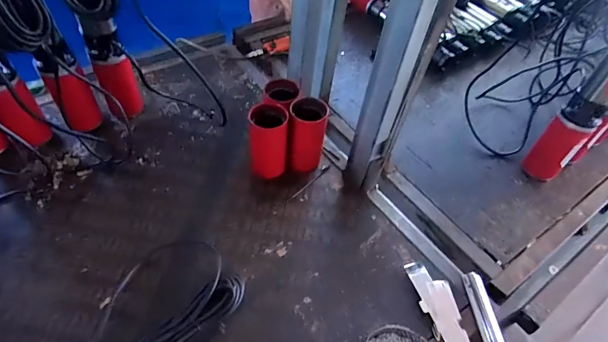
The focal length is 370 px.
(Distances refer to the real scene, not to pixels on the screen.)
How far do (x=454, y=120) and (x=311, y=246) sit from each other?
1.923 feet

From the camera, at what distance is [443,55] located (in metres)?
1.151

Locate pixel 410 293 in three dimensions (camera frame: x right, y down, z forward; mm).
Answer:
(190, 219, 664)

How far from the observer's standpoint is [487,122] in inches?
40.49

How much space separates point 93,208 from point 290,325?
0.460 m

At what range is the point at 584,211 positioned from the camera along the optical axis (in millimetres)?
851

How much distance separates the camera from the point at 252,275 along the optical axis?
67.1cm

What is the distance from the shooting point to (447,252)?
2.515ft

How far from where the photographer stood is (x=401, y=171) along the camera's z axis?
0.870m

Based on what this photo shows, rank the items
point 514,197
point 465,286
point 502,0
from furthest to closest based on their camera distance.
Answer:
1. point 502,0
2. point 514,197
3. point 465,286

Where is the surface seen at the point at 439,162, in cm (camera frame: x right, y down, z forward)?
(33.1, -2.1, 90.8)

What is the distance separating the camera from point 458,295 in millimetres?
679

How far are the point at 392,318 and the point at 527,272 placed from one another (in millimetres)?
315

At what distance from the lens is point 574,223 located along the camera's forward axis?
2.692 ft

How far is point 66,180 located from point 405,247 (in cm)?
71.3

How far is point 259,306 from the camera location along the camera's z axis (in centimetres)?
63.2

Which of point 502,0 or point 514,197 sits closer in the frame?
point 514,197

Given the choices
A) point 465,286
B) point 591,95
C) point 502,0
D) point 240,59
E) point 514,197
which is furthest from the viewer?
point 502,0

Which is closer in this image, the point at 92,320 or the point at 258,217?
the point at 92,320

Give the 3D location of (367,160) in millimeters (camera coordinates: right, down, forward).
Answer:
(127, -21, 743)

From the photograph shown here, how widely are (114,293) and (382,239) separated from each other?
49.1 centimetres

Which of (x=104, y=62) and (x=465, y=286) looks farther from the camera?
(x=104, y=62)

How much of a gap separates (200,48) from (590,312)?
2.118 m
